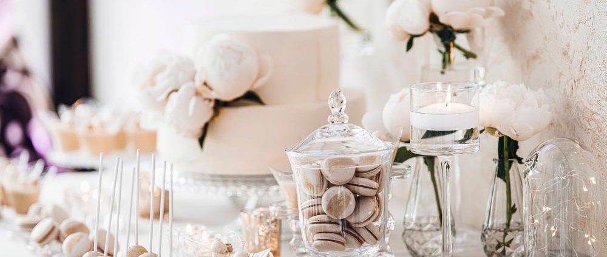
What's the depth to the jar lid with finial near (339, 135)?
1.50 metres
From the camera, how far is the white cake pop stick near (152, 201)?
1.54 metres
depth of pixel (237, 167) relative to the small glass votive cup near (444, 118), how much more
0.34 metres
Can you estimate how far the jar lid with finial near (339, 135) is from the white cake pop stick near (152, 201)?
0.25 metres
